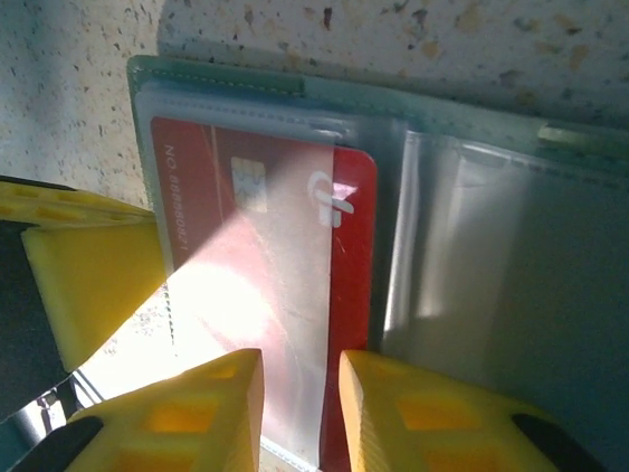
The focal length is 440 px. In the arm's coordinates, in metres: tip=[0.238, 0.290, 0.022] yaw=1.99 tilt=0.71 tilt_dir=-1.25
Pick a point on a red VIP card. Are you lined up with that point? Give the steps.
Red VIP card: at (269, 215)
Going straight down, the gripper lands at: (317, 359)
Gap right in the picture ≈ -0.010 m
Gap up in the picture ≈ 0.032 m
Picture right, in the arm's axes = (cos(yaw), sin(yaw)) = (cos(1.99), sin(1.99)) = (-0.407, 0.913)
Picture up, in the arm's axes = (-sin(yaw), cos(yaw)) = (-0.913, -0.407)
Move = gap right · picture right + gap up · picture up = -0.010 · (-0.407, 0.913) + 0.032 · (-0.913, -0.407) = (-0.025, -0.022) m
New position = tip + move = (0.238, 0.290) + (-0.025, -0.022) = (0.213, 0.268) m
Distance to move = √((-0.025)² + (-0.022)²) = 0.033 m
Lined up (within 0.02 m)? 0.033 ≥ 0.02, so no
